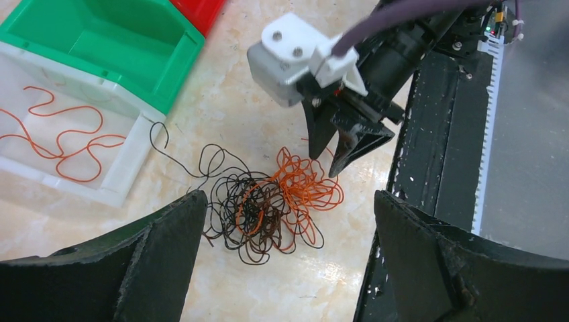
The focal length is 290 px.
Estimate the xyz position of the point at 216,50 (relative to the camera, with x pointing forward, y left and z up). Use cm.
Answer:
(41.8, 10.5, 16.0)

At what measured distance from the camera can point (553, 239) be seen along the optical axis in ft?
1.277

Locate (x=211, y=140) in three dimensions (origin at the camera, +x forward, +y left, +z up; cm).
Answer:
(38.1, 10.3, 2.7)

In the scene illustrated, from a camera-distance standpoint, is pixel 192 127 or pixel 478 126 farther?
pixel 478 126

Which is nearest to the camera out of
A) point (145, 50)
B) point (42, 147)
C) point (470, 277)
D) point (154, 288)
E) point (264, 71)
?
point (470, 277)

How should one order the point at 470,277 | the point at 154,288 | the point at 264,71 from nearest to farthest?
1. the point at 470,277
2. the point at 154,288
3. the point at 264,71

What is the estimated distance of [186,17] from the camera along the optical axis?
0.363 metres

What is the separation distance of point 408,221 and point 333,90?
4.21 inches

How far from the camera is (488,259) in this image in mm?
66

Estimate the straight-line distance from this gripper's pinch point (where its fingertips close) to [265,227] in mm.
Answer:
210

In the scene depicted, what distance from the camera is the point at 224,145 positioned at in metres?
0.382

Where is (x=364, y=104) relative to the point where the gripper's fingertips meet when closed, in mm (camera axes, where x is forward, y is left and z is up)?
(66, -56, 61)

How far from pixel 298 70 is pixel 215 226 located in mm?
247

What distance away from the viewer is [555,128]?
440mm

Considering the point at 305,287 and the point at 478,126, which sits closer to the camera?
the point at 305,287

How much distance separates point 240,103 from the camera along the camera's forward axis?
0.400 meters

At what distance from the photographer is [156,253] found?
95mm

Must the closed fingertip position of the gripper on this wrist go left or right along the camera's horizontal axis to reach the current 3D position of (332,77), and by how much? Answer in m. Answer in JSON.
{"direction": "right", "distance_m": 0.026}

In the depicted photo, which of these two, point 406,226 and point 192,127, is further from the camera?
point 192,127

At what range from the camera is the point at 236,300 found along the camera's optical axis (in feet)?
1.095

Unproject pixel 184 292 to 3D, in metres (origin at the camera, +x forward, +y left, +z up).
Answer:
(0.121, 0.044, -0.055)

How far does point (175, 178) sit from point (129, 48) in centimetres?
19.9

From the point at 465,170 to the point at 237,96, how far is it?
0.335 meters

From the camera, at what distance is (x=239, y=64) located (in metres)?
0.416

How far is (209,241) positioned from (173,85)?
0.645 feet

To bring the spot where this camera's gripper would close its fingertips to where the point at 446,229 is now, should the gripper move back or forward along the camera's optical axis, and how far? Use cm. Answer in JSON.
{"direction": "back", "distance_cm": 4.8}

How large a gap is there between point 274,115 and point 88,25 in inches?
11.27
